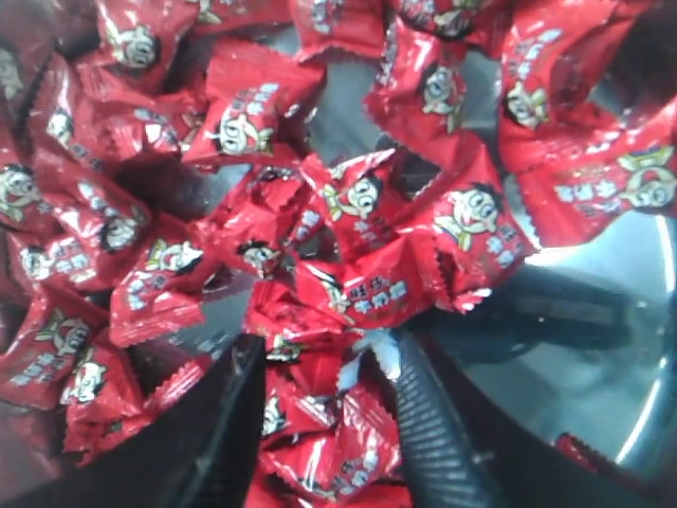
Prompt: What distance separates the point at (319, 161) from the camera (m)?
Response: It's roughly 0.131 m from the lens.

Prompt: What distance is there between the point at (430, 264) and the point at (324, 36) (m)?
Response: They're about 0.062 m apart.

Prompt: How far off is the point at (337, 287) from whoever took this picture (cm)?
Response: 12.9 cm, roughly.

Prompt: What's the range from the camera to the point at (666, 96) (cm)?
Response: About 11.5 cm.

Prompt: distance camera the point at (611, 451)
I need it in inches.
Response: It's 5.5 in away.

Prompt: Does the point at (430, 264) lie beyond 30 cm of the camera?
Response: No.

